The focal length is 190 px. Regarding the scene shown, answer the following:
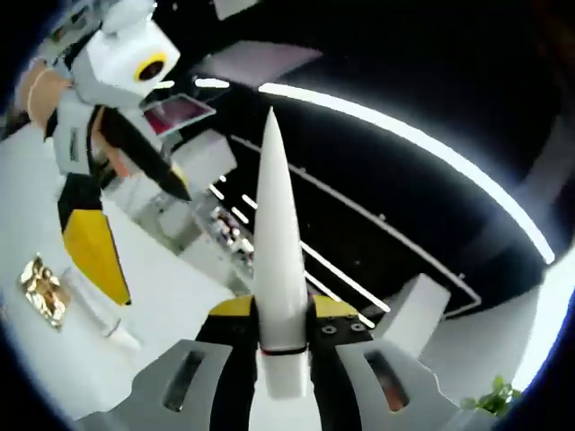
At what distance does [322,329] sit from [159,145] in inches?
7.94

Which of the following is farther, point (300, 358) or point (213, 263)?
point (213, 263)

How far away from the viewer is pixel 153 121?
0.521 m

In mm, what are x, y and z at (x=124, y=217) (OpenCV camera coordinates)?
(-439, 8, 383)

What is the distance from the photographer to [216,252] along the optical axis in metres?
2.688

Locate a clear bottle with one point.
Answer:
(94, 310)

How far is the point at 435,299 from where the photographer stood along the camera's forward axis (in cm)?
198.9

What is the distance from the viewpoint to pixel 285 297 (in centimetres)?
9.2

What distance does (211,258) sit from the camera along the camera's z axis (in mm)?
2598

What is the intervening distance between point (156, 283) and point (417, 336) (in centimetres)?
297.6

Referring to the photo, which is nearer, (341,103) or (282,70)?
(282,70)

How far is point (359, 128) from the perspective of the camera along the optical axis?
6.668 feet

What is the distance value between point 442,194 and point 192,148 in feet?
16.737

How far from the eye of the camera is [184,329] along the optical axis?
0.922 ft

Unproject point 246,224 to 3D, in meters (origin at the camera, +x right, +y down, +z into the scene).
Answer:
(-1.209, 0.316, 5.814)

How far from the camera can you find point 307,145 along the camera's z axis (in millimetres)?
2907

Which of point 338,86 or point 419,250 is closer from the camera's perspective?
point 338,86

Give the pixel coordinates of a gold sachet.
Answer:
(43, 289)

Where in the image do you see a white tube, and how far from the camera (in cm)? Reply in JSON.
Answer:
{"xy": [274, 251], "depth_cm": 10.2}

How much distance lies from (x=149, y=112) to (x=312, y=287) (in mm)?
5649
